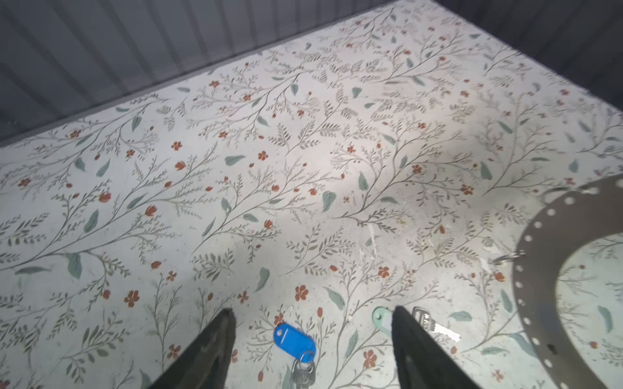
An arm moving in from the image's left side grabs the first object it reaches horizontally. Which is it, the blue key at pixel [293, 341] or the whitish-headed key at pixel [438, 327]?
the blue key
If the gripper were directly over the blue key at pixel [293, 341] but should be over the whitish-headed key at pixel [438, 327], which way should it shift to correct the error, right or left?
right
